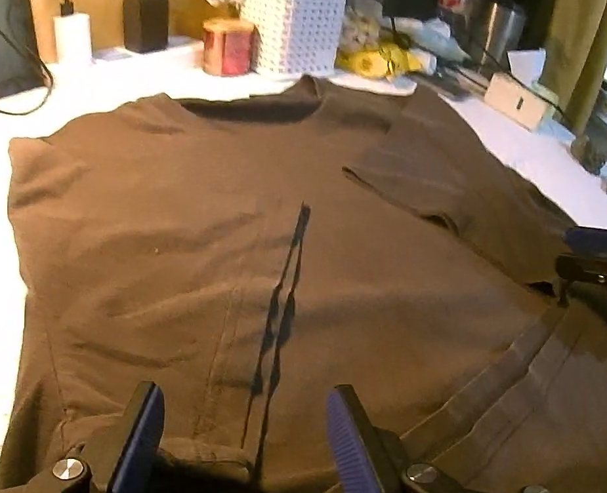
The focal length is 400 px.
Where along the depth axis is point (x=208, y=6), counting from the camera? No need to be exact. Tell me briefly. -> Somewhere near 0.43 m.
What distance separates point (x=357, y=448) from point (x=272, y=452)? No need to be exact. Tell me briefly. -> About 0.07 m, straight-line.
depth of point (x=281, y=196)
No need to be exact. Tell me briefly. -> Roughly 0.26 m from the viewpoint.
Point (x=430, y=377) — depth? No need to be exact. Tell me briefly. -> Somewhere near 0.18 m.
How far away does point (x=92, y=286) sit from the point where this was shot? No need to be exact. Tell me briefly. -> Maybe 0.18 m.
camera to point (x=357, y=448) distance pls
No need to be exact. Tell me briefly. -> Somewhere near 0.08 m.
